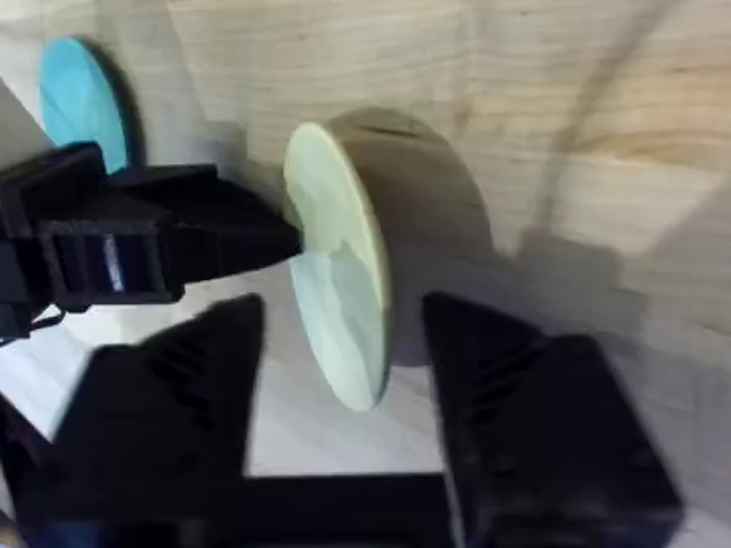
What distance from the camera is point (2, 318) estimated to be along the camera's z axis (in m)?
0.220

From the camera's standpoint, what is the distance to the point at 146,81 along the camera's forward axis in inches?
12.27

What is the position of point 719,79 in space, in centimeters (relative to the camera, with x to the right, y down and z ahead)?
(9.1, -5.0, 14.7)

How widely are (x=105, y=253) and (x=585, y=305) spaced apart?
180mm

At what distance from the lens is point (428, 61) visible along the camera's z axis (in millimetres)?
197

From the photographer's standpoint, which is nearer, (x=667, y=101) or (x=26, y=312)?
(x=667, y=101)

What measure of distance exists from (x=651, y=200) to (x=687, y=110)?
0.026 meters

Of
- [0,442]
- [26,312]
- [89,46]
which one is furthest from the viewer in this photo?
[0,442]

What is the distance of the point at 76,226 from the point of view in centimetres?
21.3

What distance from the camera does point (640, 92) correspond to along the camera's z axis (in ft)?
0.523

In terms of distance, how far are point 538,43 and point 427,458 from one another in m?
0.183

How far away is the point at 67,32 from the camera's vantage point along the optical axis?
1.152 feet

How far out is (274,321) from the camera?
30.5cm

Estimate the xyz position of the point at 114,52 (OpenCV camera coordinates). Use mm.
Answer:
(-149, -132, 323)

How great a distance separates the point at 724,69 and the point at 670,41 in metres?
0.015

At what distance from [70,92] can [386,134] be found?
0.853 feet

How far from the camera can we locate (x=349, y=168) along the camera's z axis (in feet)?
0.590

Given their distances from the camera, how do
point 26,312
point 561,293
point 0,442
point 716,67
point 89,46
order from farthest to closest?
point 0,442 → point 89,46 → point 26,312 → point 561,293 → point 716,67

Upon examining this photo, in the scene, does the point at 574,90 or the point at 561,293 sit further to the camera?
the point at 561,293

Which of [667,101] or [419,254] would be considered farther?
[419,254]

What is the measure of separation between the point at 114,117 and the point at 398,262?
210mm

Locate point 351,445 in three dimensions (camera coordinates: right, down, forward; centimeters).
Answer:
(-0.8, 9.1, 29.7)

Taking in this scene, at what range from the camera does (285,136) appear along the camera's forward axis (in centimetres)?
25.4
